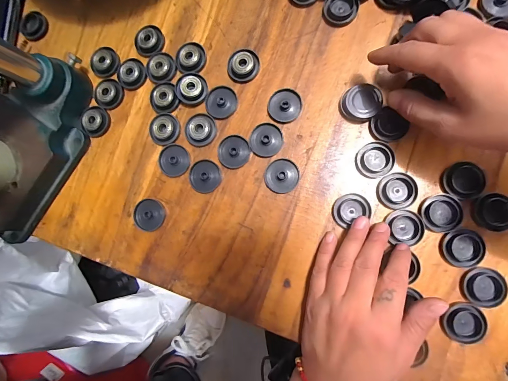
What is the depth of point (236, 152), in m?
0.277
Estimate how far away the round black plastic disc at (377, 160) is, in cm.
26.0
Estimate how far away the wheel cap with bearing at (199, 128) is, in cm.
28.3
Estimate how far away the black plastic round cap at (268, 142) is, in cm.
27.6
